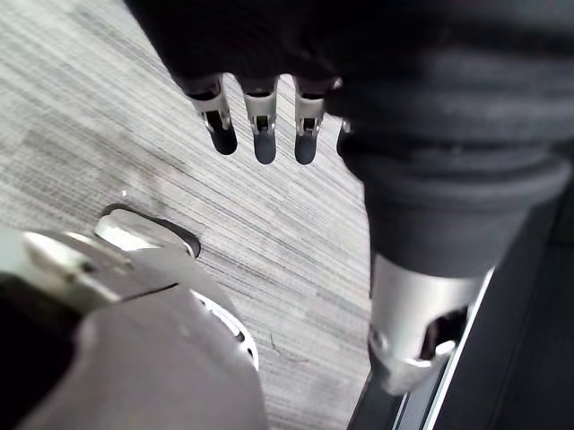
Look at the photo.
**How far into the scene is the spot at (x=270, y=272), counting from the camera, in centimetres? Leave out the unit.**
63.6

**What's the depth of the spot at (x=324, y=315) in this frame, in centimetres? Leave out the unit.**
69.0

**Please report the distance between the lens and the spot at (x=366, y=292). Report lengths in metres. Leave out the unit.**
0.745

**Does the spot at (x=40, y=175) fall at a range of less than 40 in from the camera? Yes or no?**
Yes.

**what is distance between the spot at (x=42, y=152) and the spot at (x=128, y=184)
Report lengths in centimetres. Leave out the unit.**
13.9

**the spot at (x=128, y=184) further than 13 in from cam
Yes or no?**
Yes.

